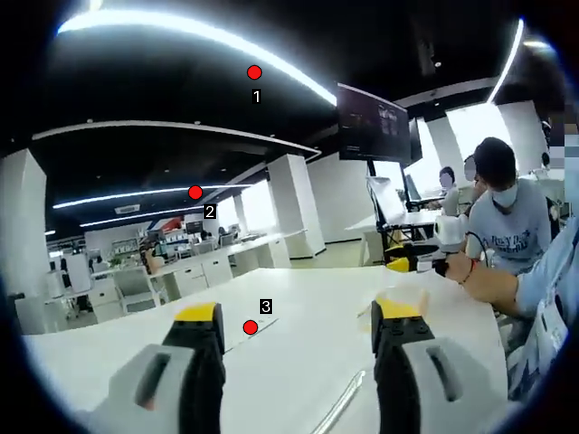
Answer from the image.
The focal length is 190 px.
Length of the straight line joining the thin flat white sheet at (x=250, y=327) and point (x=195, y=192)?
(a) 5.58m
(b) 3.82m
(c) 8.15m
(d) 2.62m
(a) 5.58m
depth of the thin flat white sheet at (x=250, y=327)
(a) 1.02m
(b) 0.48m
(b) 0.48m
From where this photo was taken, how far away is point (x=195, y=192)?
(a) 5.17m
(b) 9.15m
(a) 5.17m
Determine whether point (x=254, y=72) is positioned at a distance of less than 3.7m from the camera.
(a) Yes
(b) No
(a) Yes
